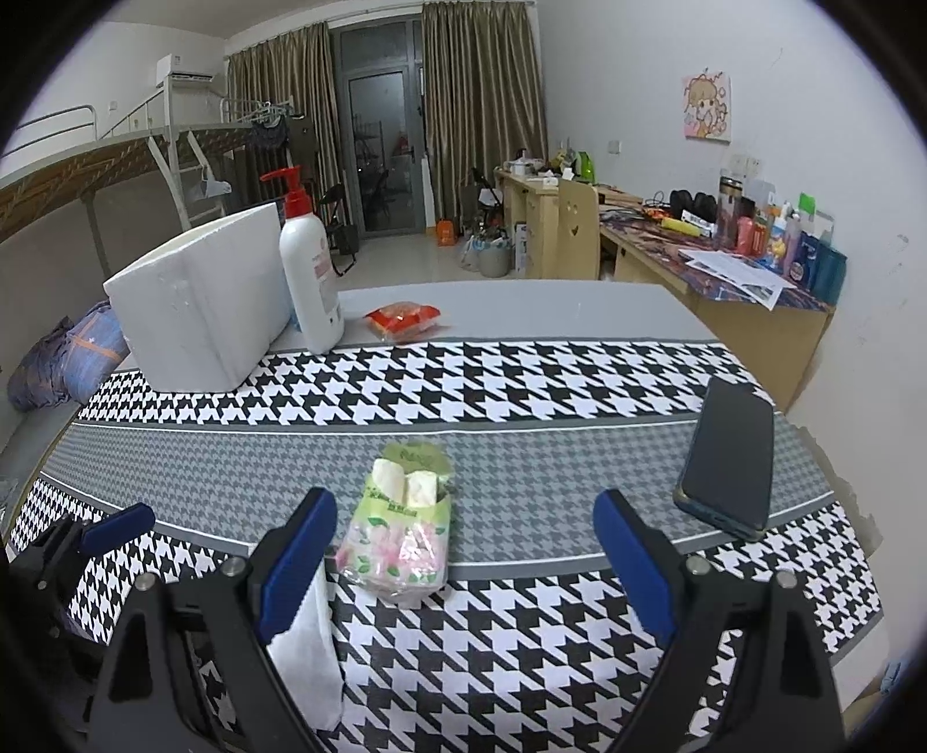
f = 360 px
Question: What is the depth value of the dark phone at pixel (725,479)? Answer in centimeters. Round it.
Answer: roughly 19 cm

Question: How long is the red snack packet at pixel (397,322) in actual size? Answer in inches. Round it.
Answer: roughly 3 in

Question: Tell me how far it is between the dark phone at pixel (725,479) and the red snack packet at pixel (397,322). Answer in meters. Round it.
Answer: roughly 0.32 m

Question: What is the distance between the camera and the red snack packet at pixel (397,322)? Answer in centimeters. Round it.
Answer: roughly 35 cm

